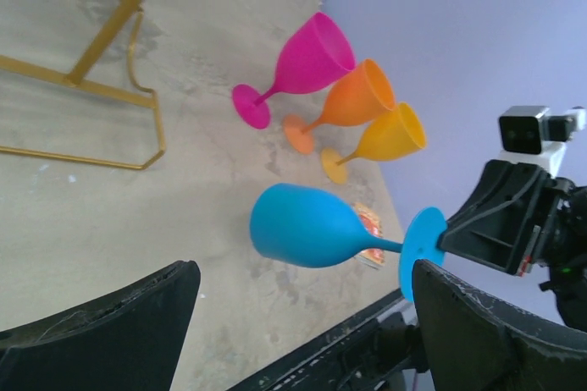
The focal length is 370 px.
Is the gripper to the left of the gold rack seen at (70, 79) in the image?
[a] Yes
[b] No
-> [b] No
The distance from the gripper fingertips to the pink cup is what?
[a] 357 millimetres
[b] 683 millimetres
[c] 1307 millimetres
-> [a] 357 millimetres
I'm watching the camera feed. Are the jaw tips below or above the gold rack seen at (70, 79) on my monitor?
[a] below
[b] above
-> [a] below
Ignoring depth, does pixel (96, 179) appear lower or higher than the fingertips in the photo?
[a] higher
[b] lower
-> [a] higher
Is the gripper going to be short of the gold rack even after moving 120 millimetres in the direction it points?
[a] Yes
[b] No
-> [a] Yes
